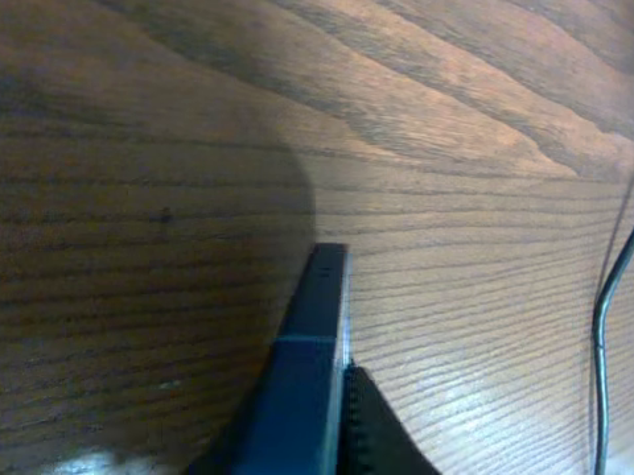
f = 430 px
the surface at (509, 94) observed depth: 142 mm
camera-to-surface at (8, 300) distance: 73 mm
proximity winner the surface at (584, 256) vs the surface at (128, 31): the surface at (128, 31)
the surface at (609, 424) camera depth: 243 mm
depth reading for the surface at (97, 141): 77 mm
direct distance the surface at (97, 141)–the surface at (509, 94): 126 mm
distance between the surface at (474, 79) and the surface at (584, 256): 110 mm
